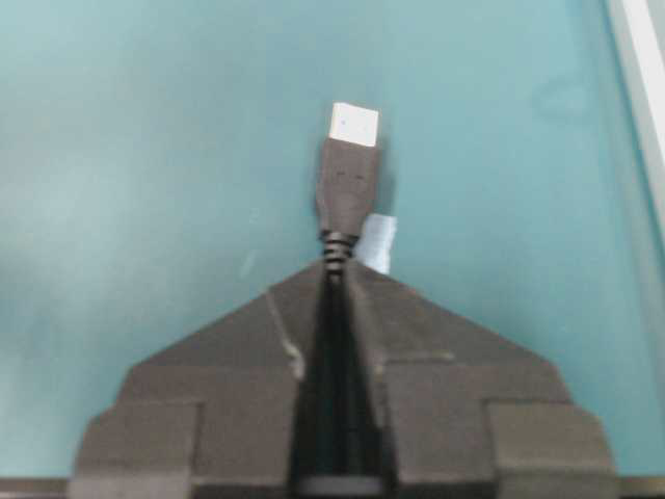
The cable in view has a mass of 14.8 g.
Depth of the spot at (594, 269) from the viewer in cm? Digits only.
15.7
Would you say the plug at (348, 172) sits under 10 centimetres away from the camera?
no
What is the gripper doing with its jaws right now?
It is gripping a dark cable just behind its connector.
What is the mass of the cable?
14.8 g
At what distance from the camera does the spot at (583, 20) appear in cm? Digits only.
18.9
Is the spot at (488, 340) further away from the camera than the spot at (536, 265)?
no
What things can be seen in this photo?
A dark cable with a pale-tipped connector, two dark gripper jaws, a teal surface, a small shiny pale patch and a pale strip along the right side.
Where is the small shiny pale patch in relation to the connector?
Next to it, on the right
